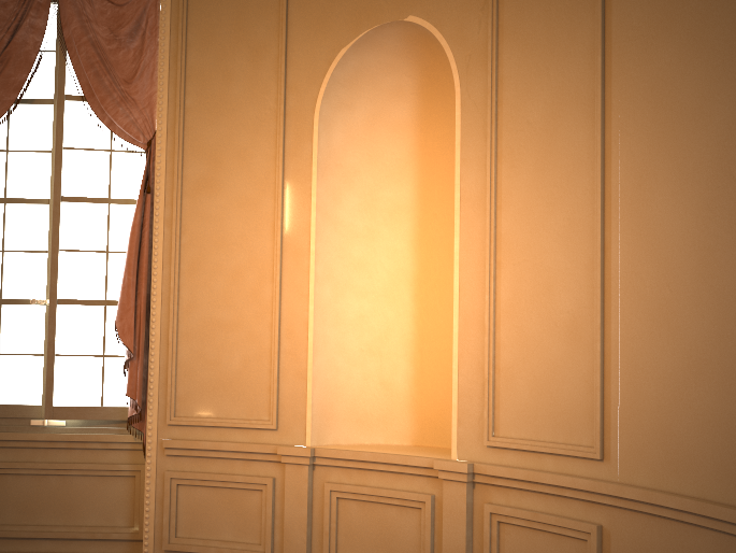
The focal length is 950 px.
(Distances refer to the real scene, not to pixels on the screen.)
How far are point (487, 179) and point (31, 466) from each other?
3.27 m

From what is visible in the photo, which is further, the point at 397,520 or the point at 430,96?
the point at 430,96

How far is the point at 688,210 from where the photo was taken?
350 centimetres

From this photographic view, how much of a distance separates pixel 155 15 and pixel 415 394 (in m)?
2.72

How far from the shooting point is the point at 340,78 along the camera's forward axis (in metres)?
5.32

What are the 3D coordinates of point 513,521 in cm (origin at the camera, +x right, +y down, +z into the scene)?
(65, 110, 425)

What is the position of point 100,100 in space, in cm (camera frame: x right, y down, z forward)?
(-158, -104, 569)

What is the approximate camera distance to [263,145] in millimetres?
5434

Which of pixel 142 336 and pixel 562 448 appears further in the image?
pixel 142 336

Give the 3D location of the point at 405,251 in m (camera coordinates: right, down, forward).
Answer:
(0.21, -0.14, 5.40)

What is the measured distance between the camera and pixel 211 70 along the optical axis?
560 cm

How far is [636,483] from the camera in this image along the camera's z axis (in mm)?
3675

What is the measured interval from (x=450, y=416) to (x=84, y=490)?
2304 mm

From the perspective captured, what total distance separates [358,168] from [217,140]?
0.84m

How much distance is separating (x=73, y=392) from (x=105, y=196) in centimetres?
120

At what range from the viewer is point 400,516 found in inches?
188

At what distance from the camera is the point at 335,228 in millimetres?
5342

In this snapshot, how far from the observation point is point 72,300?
18.8 ft

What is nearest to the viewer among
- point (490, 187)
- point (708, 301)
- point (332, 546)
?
point (708, 301)

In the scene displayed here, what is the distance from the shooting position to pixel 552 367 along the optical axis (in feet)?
13.6

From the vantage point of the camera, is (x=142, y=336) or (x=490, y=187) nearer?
(x=490, y=187)

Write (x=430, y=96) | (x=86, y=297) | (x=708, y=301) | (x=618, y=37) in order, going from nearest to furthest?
(x=708, y=301) < (x=618, y=37) < (x=430, y=96) < (x=86, y=297)

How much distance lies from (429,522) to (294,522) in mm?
840
